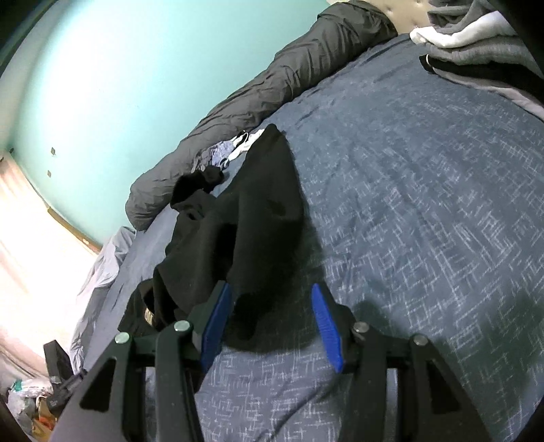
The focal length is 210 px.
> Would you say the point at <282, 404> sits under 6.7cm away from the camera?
no
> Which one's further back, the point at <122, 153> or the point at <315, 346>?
the point at <122, 153>
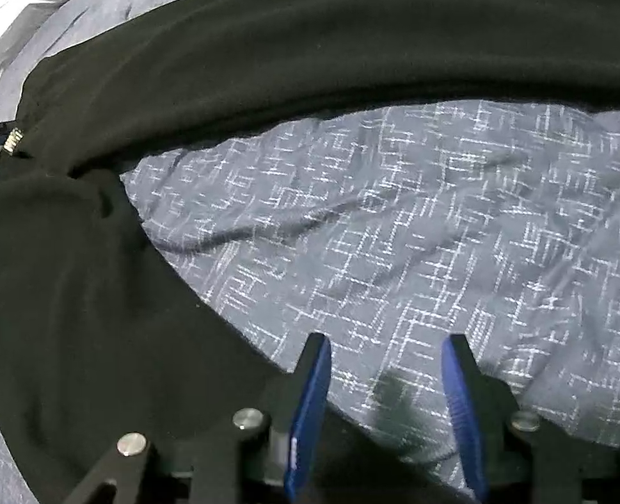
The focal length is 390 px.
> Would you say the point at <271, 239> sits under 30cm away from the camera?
yes
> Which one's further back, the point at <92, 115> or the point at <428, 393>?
the point at <92, 115>
